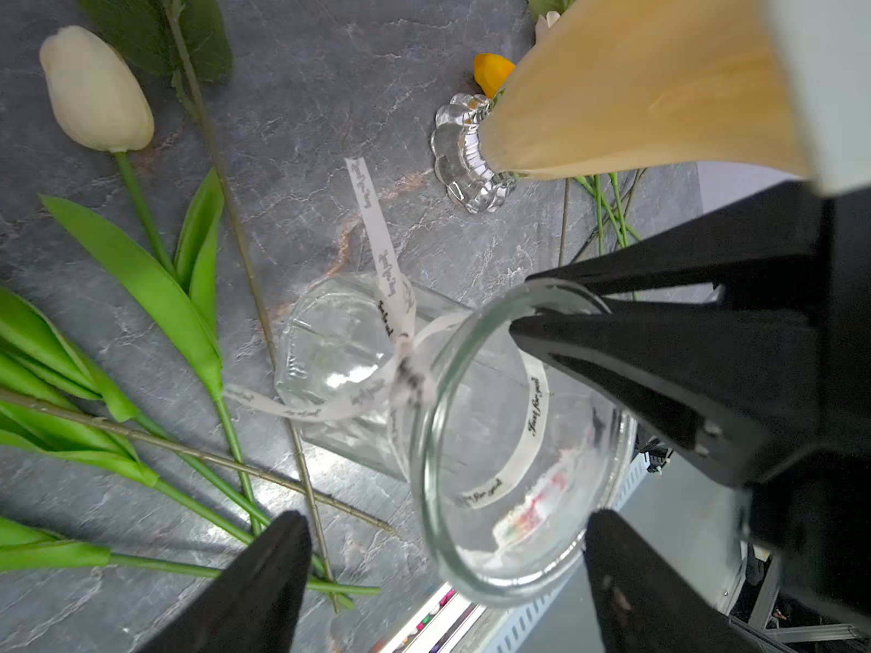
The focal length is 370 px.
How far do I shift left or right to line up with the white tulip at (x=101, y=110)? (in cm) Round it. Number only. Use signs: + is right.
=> -15
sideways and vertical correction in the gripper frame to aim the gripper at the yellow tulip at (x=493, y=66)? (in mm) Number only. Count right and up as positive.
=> +43, +127
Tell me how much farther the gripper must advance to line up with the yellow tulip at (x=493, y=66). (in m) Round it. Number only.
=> 0.29
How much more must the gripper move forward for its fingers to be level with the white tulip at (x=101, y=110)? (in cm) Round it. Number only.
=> 12
